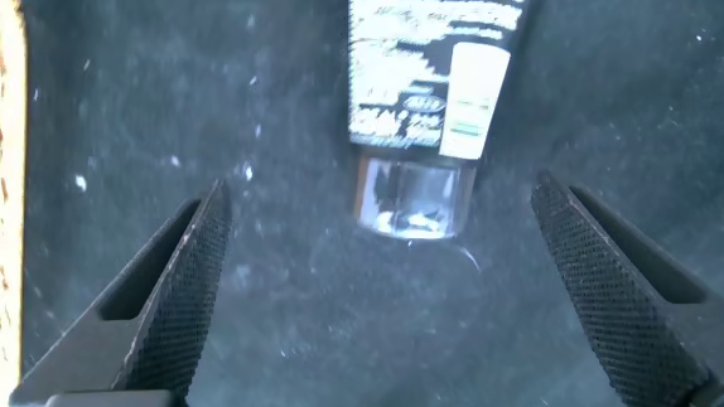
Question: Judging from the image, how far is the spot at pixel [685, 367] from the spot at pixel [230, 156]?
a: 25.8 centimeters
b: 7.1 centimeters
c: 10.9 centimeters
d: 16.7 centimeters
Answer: d

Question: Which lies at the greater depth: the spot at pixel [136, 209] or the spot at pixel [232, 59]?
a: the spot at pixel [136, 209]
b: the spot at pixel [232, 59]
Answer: a

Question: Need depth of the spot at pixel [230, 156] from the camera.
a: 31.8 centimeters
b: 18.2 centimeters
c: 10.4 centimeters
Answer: b

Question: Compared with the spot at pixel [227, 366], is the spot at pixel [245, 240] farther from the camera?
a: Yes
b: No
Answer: b

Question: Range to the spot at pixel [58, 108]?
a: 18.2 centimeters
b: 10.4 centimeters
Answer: a

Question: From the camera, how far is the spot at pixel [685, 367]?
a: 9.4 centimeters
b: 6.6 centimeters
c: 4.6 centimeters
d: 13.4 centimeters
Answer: b

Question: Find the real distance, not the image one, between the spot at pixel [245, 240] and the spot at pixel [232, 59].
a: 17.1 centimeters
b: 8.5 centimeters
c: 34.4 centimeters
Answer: b

